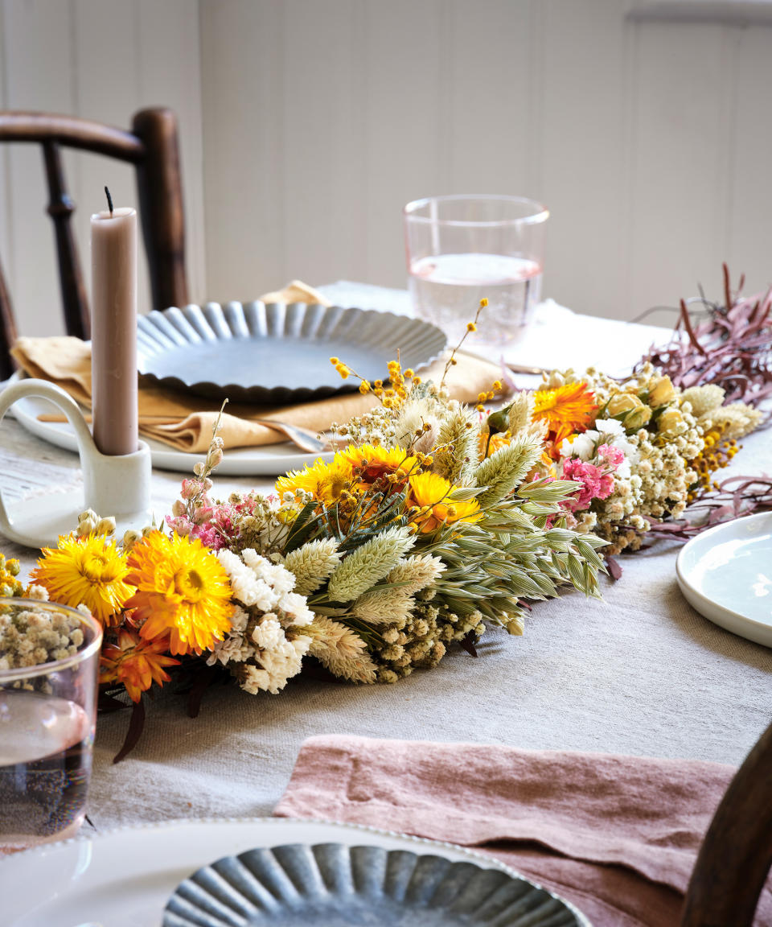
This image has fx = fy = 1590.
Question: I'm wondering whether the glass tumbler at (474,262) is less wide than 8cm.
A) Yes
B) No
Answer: B) No

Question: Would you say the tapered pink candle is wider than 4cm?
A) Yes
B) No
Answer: B) No

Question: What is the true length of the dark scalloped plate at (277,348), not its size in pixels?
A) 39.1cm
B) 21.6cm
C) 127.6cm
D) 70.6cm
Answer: B) 21.6cm

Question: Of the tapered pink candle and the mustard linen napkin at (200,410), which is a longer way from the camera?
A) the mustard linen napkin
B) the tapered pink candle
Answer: A) the mustard linen napkin

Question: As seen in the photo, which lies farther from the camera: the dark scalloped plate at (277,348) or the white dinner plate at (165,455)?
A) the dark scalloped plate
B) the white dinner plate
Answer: A) the dark scalloped plate

